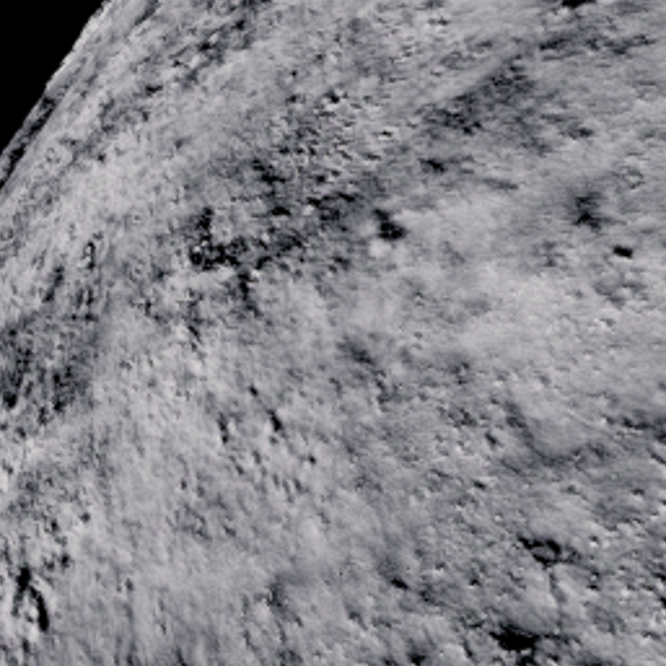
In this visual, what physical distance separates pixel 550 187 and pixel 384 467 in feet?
16.4

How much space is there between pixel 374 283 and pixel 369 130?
4995 millimetres

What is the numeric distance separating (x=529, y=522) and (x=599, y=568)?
42.5 inches

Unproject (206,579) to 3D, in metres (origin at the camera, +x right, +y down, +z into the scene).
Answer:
(-2.24, 4.17, 14.13)

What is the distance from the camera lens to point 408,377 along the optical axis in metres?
13.2

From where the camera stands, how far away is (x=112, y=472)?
62.3ft

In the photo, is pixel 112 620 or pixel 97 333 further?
pixel 97 333

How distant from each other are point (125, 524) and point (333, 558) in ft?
21.7

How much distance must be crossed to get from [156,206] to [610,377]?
67.4ft

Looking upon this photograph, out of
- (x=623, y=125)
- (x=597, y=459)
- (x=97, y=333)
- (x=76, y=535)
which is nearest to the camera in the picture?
(x=597, y=459)

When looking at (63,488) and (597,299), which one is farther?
(63,488)

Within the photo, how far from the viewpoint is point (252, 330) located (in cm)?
1774

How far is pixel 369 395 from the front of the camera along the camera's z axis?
13.7 m

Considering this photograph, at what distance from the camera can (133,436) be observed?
19.3 m

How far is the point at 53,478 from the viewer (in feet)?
70.9

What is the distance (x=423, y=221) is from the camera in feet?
49.9

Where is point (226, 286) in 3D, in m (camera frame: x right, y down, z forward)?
(-2.67, -1.16, 19.92)

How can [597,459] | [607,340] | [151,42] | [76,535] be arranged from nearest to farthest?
1. [597,459]
2. [607,340]
3. [76,535]
4. [151,42]

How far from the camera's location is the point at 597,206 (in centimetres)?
1228

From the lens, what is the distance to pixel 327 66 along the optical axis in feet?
74.6

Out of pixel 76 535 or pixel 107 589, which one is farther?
pixel 76 535

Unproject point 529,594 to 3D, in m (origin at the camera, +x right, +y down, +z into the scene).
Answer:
(2.13, 2.91, 9.77)

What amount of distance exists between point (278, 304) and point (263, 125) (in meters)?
8.68
